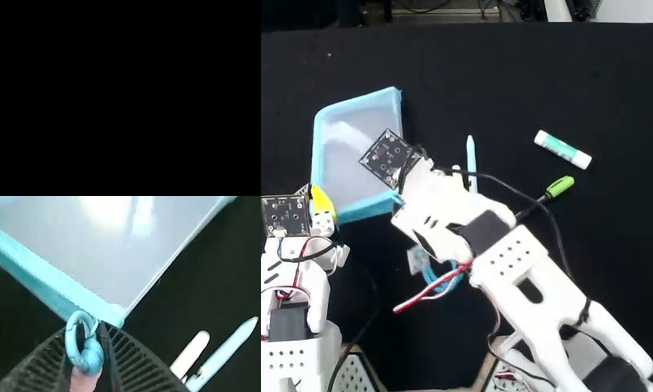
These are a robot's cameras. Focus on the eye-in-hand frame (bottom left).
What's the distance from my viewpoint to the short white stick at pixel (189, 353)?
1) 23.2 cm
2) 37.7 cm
1
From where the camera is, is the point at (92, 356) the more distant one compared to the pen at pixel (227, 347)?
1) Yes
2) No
2
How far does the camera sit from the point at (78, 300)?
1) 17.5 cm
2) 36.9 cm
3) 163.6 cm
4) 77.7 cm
1
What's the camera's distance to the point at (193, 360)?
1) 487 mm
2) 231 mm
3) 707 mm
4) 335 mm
2
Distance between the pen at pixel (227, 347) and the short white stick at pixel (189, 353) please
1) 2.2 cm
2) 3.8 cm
2
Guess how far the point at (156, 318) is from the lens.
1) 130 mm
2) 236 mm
2
